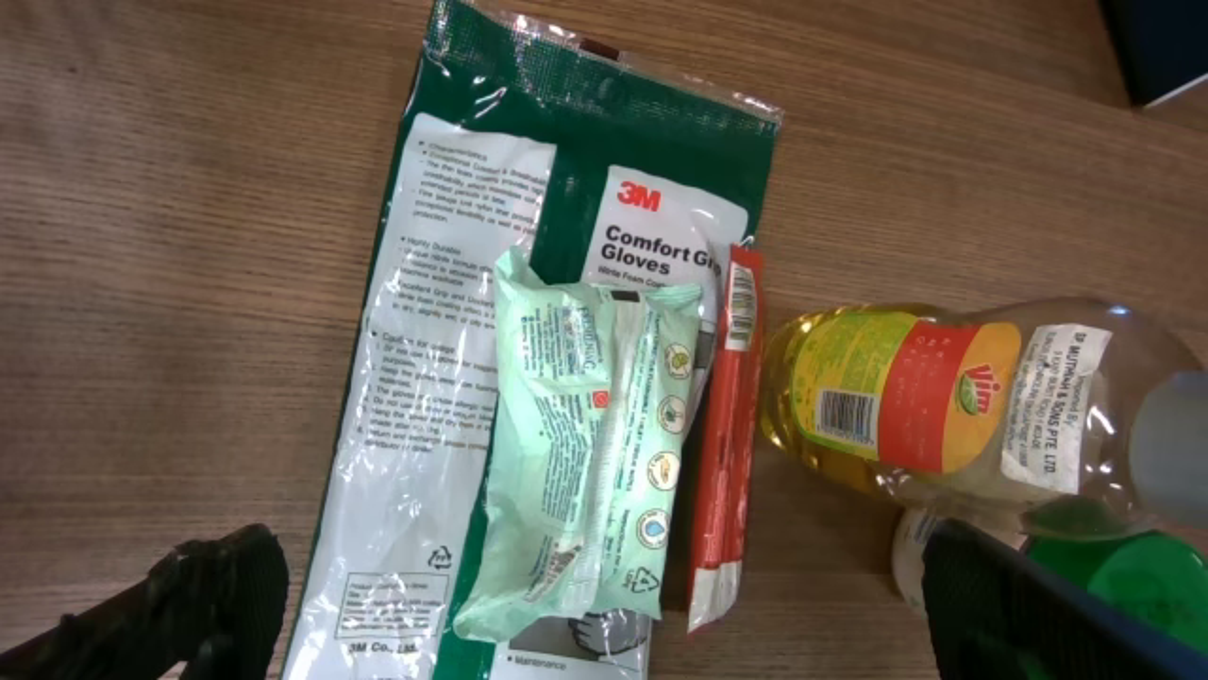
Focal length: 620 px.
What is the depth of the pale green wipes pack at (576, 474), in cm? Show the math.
Physical size ≈ 10.8 cm
Opposite edges: (560, 615), (598, 286)
Size in pixels = √((598 − 560)² + (615 − 286)²) = 331 px
Distance from the camera = focal length × physical size ÷ size in pixels = 620 × 10.8 ÷ 331 = 20.2 cm
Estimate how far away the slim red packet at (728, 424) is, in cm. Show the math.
Physical size ≈ 14.2 cm
Opposite edges: (710, 620), (745, 248)
Size in pixels = √((745 − 710)² + (620 − 248)²) = 374 px
Distance from the camera = focal length × physical size ÷ size in pixels = 620 × 14.2 ÷ 374 = 23.5 cm
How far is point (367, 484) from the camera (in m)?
0.20
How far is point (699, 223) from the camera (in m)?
0.23
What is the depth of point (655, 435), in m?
0.20
